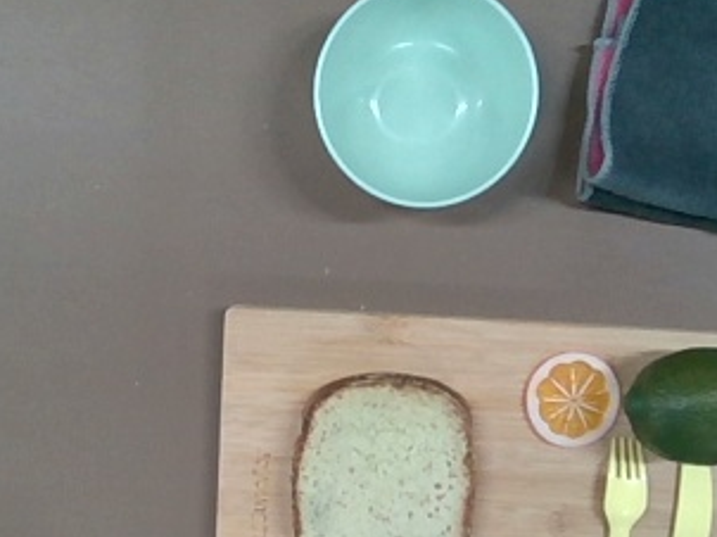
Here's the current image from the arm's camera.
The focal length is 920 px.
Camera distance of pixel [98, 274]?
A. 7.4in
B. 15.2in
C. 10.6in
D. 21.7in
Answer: D
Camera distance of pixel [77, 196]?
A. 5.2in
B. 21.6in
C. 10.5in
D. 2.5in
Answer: B
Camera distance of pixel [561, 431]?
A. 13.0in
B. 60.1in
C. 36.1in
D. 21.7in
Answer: D
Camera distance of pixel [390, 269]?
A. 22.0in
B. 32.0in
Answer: A
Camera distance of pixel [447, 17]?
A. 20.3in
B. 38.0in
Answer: A
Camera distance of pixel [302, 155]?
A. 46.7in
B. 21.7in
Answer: B
